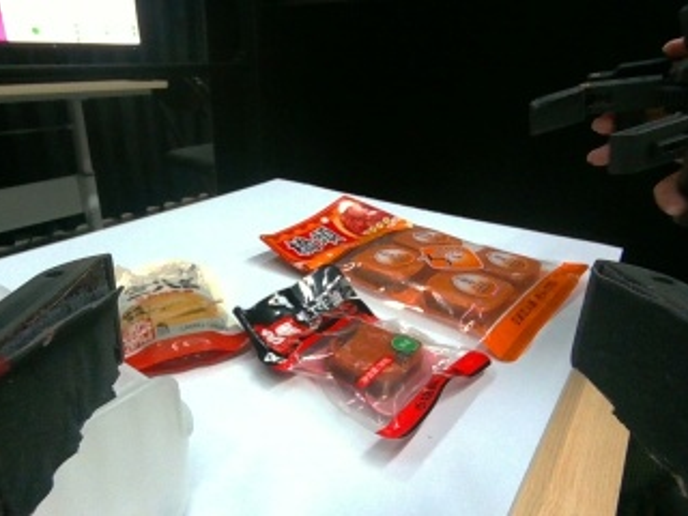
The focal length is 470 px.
(1) I want to know how far the surface at [418, 72] is from the camera. [m]
Solution: approx. 1.25m
(2) I want to know how far the surface at [173, 297] is from the camera. [m]
Solution: approx. 0.36m
(3) I want to know how far the surface at [185, 41] is from the camera. [m]
Solution: approx. 2.43m
(4) I want to know how far the surface at [226, 136] is from the camera. [m]
Solution: approx. 1.61m
(5) I want to know how far the surface at [123, 213] is from the camera. [m]
Solution: approx. 2.44m
(6) I want to know how far the surface at [577, 99] is from the camera. [m]
Solution: approx. 0.34m
